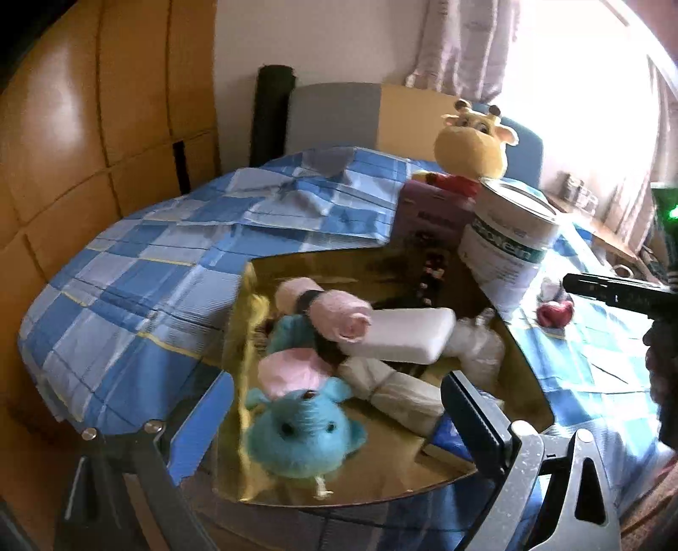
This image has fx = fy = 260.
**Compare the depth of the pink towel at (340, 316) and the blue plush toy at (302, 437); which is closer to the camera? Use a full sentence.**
In the depth comparison of the pink towel at (340, 316) and the blue plush toy at (302, 437), the closer one is the blue plush toy.

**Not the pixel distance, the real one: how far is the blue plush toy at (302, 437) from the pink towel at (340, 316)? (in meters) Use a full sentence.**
In the real scene, the blue plush toy at (302, 437) and the pink towel at (340, 316) are separated by 0.103 m, point to point.

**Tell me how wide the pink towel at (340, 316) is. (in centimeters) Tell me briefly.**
In reality, the pink towel at (340, 316) is 5.6 cm wide.

